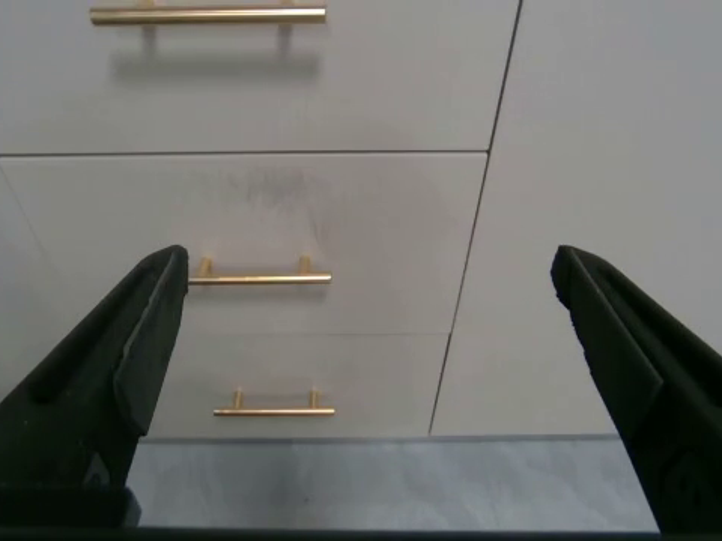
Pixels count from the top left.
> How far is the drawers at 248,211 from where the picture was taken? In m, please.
about 0.440 m
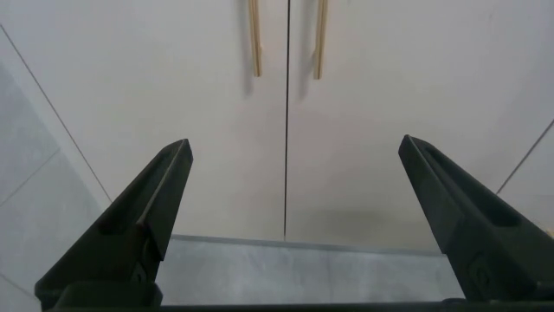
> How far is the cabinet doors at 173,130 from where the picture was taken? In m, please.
about 0.471 m
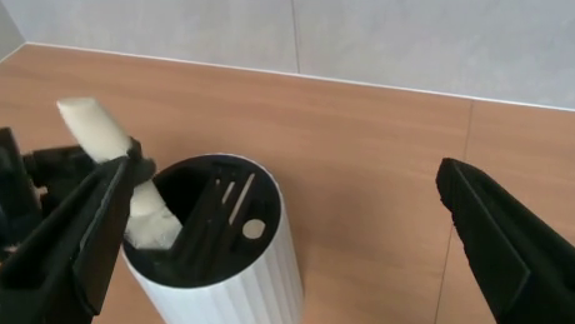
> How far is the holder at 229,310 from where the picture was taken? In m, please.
about 0.326 m
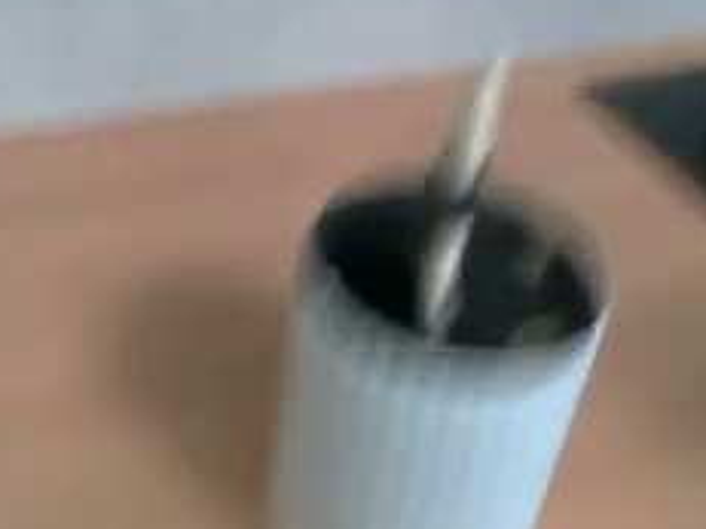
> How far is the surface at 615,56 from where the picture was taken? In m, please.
about 1.058 m
